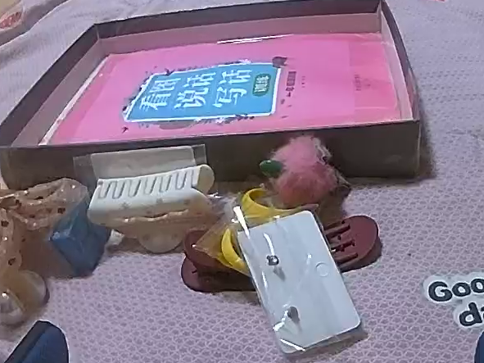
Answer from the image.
### If one arm comes in from the left edge of the photo and another from the right, which arm is farther from the blue block located at (82, 241), right or left?
right

### If columns are counted from the image's left edge, is the pink pompom located at (305, 179)'s column number minus the blue block located at (82, 241)'s negative or positive?
positive

### With pixel rows counted downward from the top edge, which has the larger row number, the blue block located at (82, 241) or the pink pompom located at (305, 179)?
the blue block

